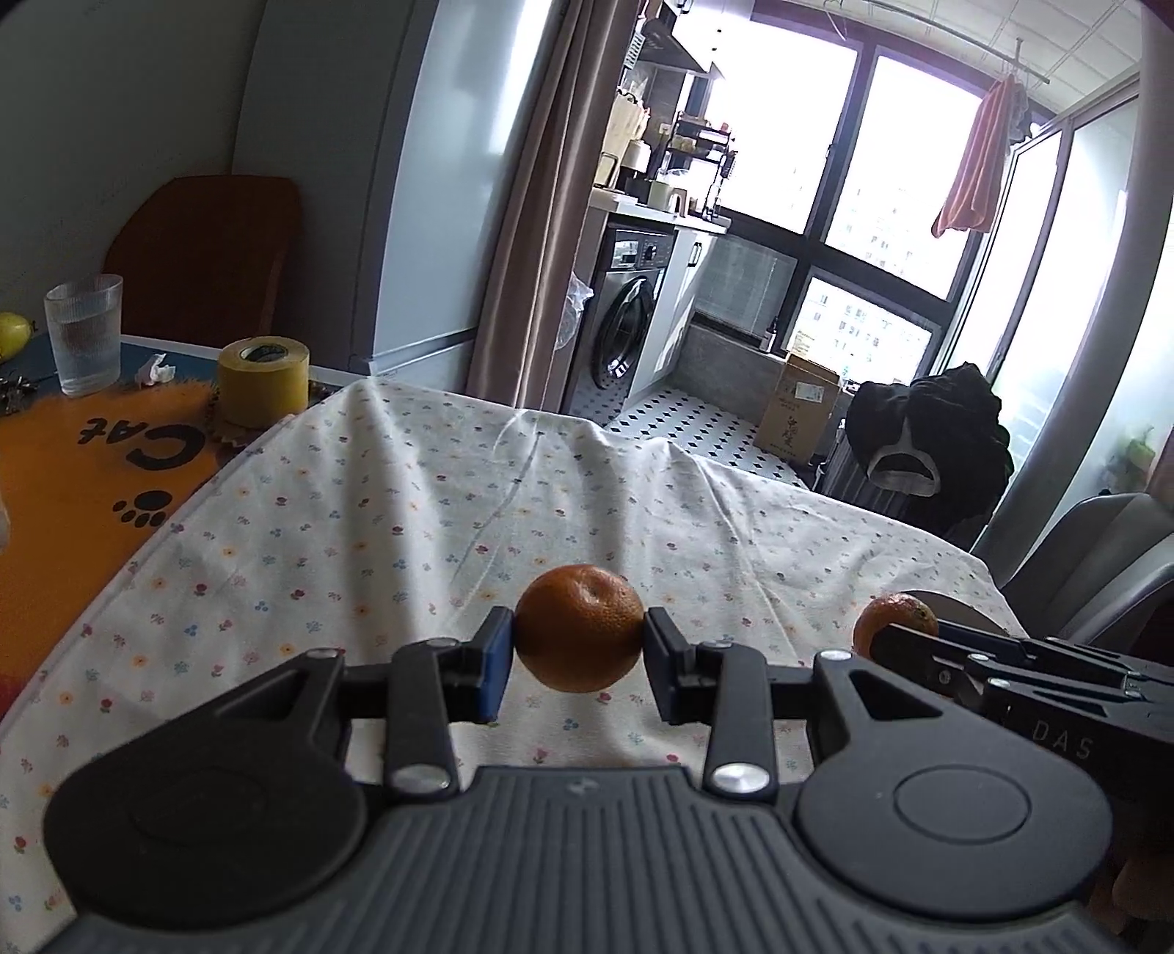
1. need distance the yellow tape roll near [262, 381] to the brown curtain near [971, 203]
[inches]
About 84.7in.
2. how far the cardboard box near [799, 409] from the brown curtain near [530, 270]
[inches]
Just about 65.0in.
